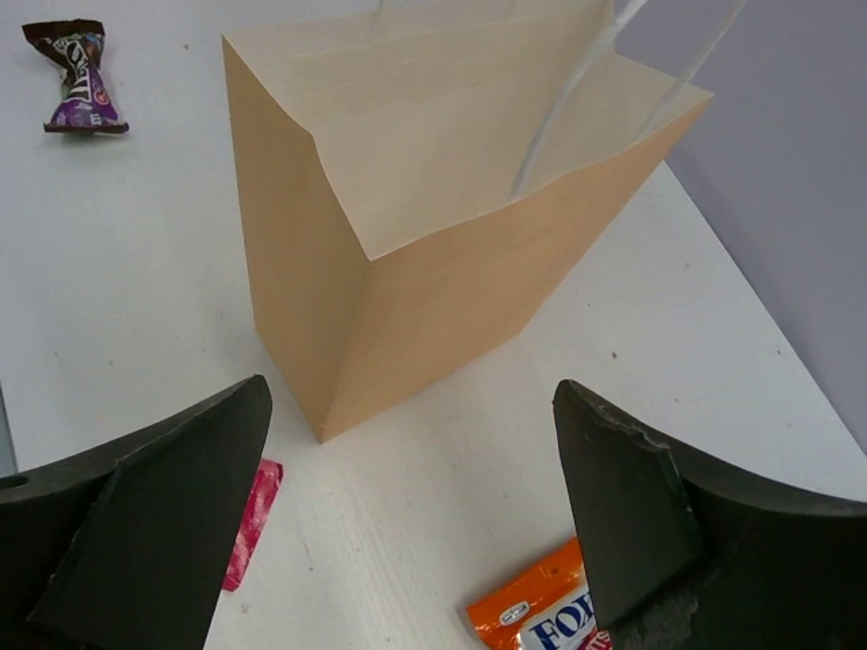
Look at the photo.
- the paper bag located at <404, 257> left/right from fingers: 0.5 centimetres left
- the red packet located at <268, 474> lateral offset from the jaws: 11.6 centimetres left
- the small orange packet located at <543, 610> distance from fingertips: 30.1 centimetres
- the paper bag forward offset from the gripper tips along the gripper's axis: 5.9 centimetres
